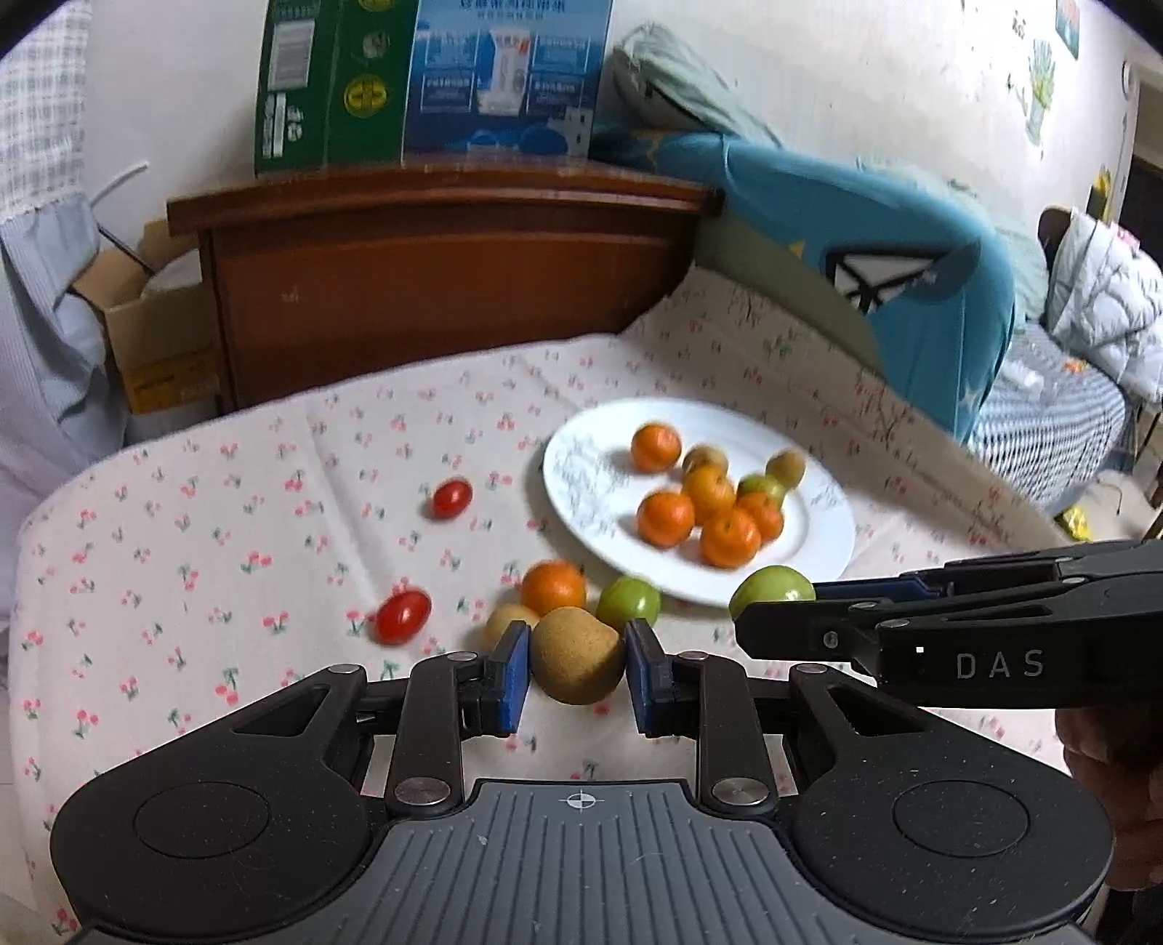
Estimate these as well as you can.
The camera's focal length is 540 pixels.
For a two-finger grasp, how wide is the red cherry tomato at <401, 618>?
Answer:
2.0 centimetres
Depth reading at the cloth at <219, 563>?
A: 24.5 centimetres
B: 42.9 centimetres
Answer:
A
